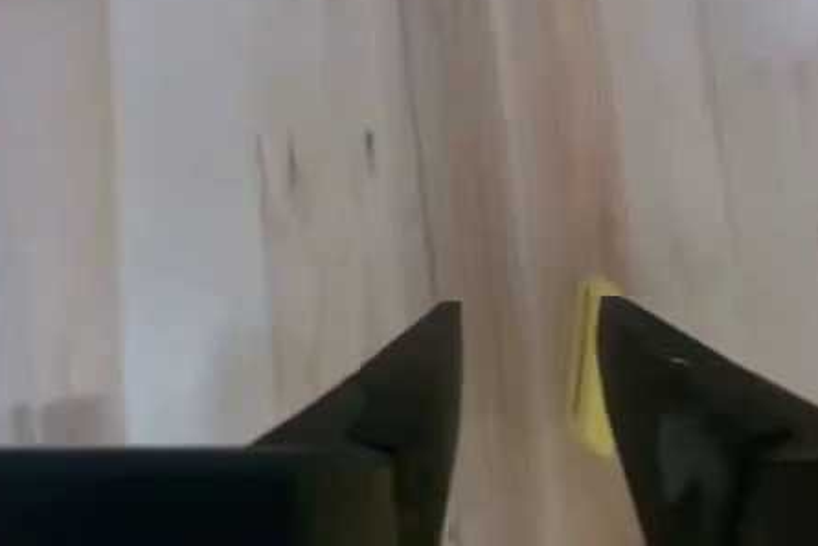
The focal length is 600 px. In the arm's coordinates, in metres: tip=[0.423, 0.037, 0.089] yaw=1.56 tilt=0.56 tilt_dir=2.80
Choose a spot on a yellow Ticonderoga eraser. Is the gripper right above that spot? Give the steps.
Yellow Ticonderoga eraser: pixel (585, 410)
Going straight down, the gripper lands at: (455, 328)
Offset right in the picture ~ 0.047 m
Offset up in the picture ~ -0.029 m
Picture right, in the arm's axes = (cos(yaw), sin(yaw)) = (cos(1.56), sin(1.56)) = (0.011, 1.000)
Picture up, in the arm's axes = (-sin(yaw), cos(yaw)) = (-1.000, 0.011)
Move = offset right * picture right + offset up * picture up = 0.047 * (0.011, 1.000) + (-0.029) * (-1.000, 0.011) = (0.030, 0.047) m
New position = tip + move = (0.423, 0.037) + (0.030, 0.047) = (0.453, 0.084) m
Distance to move = sqrt(0.030**2 + 0.047**2) = 0.056 m
Lined up (within 0.02 m)? 0.056 >= 0.02, so no
